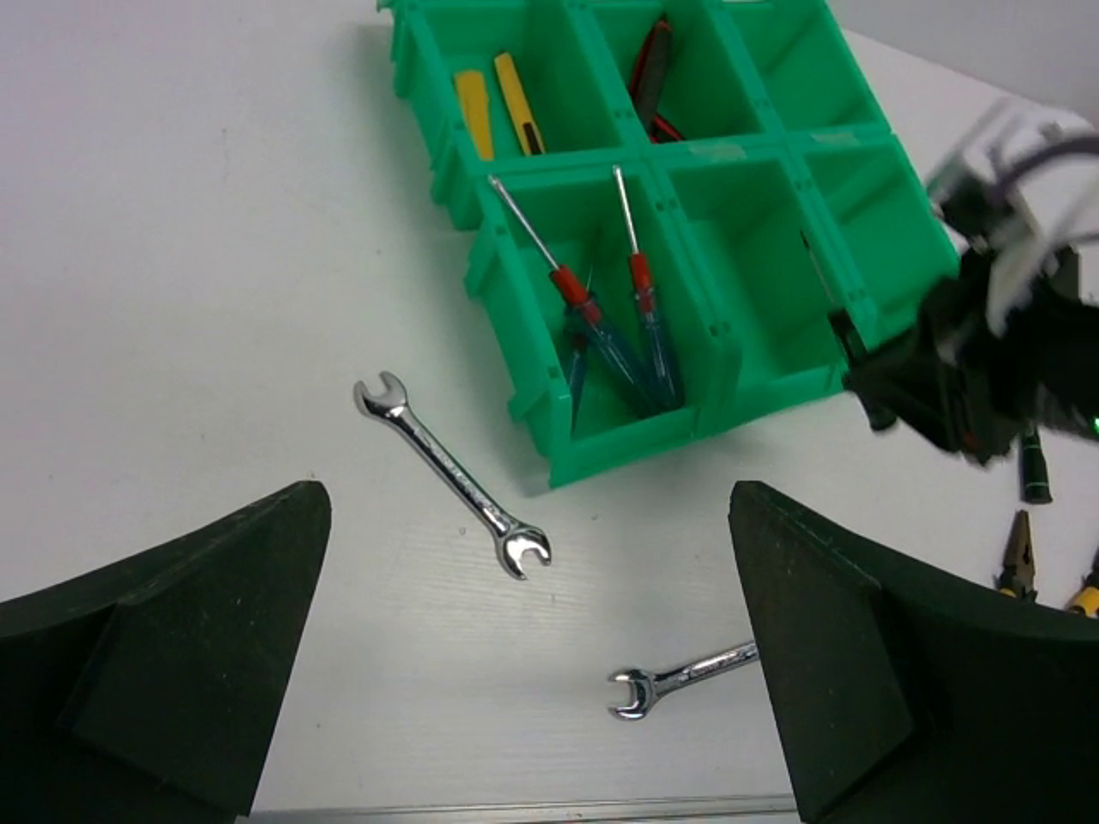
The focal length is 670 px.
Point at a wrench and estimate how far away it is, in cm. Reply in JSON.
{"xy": [512, 536], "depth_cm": 40.8}
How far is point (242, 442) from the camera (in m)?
0.38
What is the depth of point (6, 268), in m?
0.36
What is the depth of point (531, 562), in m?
0.41
